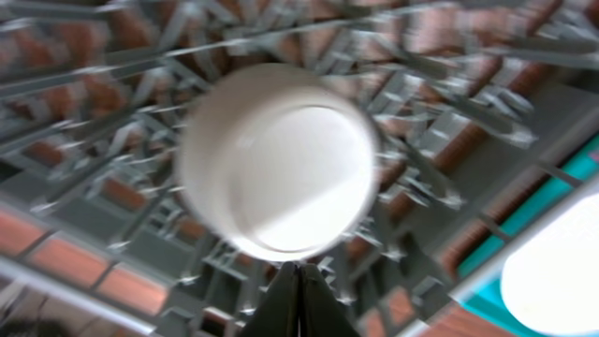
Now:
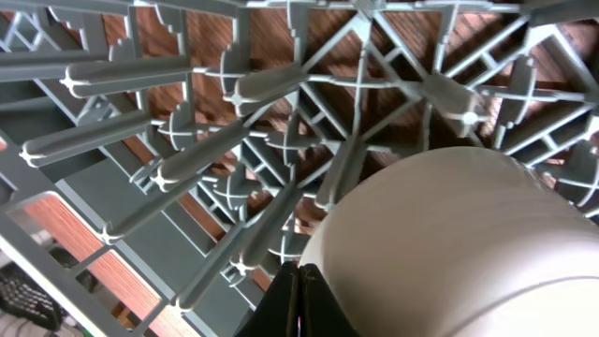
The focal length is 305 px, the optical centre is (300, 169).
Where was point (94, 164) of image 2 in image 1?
[16, 175]
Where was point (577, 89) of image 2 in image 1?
[345, 16]
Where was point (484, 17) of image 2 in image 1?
out of view
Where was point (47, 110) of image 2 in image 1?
out of view
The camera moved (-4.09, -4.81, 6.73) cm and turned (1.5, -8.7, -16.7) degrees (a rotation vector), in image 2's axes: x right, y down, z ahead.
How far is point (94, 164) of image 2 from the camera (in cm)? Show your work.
In image 1: (16, 175)
Lens distortion: small
Without the rotation = (16, 175) rotated by (-1.5, 8.7, 16.7) degrees = (100, 116)
Disparity in y = 116 - 164 = -48 px
Pixels from centre = 116 - 169 = -53 px
Depth = (focal length * move down - pixels from centre * move ahead) / disparity = (305 * (-4.81) - (-53) * 6.73) / (-48) = (-1467.05 - (-356.69)) / (-48) = -1110.36 / (-48) = 23.1 cm
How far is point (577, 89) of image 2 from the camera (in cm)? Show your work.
In image 1: (345, 16)
Lens distortion: small
Without the rotation = (345, 16) rotated by (-1.5, 8.7, 16.7) degrees = (435, 46)
Disparity in x = 435 - 577 = -142 px
Pixels from centre = 435 - 300 = 135 px
Depth = (focal length * move right - pixels from centre * move ahead) / disparity = (305 * (-4.09) - 135 * 6.73) / (-142) = (-1247.45 - 908.55) / (-142) = -2156 / (-142) = 15.2 cm
